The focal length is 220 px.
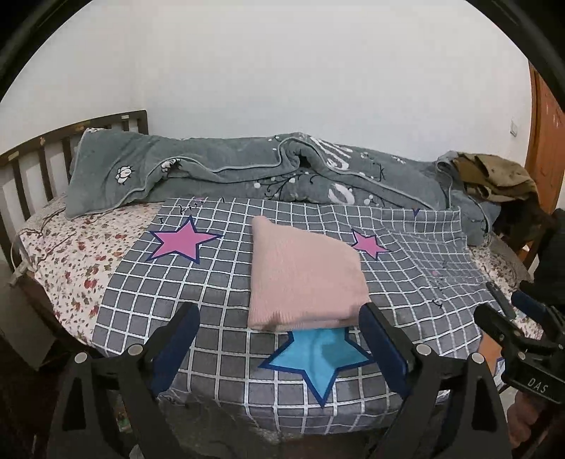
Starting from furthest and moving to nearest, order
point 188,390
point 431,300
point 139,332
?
point 431,300
point 139,332
point 188,390

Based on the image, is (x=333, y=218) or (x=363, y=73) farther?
(x=363, y=73)

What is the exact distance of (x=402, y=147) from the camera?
880 millimetres

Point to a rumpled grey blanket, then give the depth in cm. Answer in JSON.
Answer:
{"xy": [247, 173], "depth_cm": 65.4}

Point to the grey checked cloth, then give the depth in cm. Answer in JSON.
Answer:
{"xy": [211, 282], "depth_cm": 37.6}

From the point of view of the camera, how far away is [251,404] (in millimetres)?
244

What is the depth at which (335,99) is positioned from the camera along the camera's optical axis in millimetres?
822

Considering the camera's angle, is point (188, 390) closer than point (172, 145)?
Yes

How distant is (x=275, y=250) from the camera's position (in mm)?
393

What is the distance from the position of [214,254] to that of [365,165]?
621 mm

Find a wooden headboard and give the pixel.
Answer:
[35, 165]

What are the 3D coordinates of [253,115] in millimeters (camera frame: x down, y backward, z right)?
(-631, -916, -123)

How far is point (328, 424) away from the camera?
0.846 feet

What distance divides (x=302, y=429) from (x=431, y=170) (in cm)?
108.9

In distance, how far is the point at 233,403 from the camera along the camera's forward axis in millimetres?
243

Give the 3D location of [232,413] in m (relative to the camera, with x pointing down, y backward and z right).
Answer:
(0.252, -0.249, -0.070)

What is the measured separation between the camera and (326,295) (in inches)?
12.56

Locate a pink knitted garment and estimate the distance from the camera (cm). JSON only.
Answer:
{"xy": [303, 275], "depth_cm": 34.6}

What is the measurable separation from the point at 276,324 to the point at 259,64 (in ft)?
3.543

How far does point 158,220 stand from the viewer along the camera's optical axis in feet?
1.725

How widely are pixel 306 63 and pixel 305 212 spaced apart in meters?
0.754
